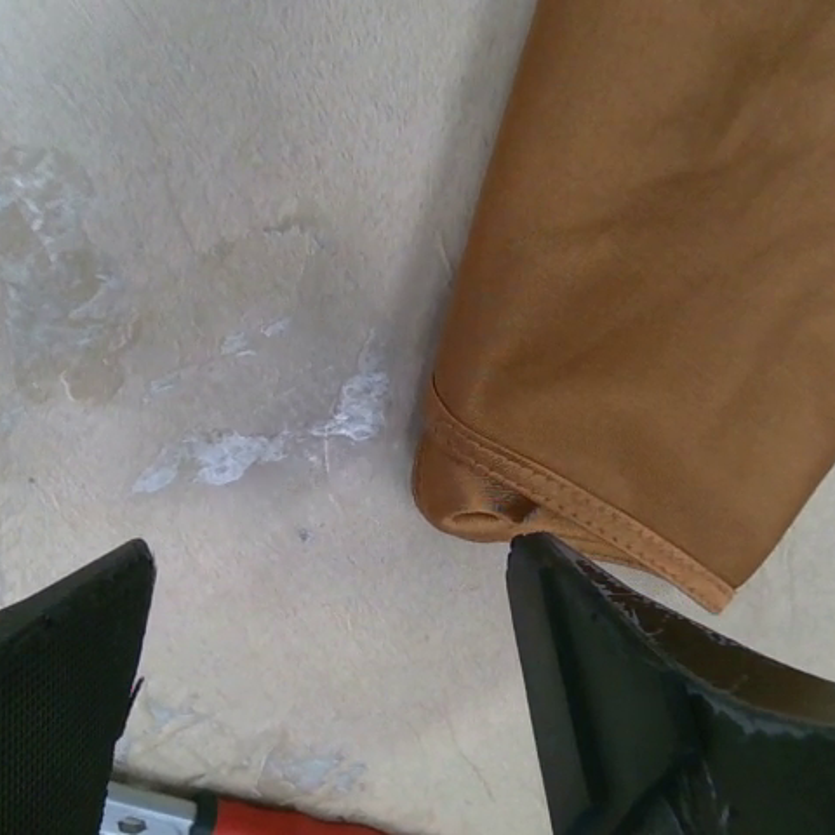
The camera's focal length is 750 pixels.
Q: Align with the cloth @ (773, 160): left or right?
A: Right.
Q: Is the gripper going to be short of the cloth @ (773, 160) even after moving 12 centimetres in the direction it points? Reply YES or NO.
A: NO
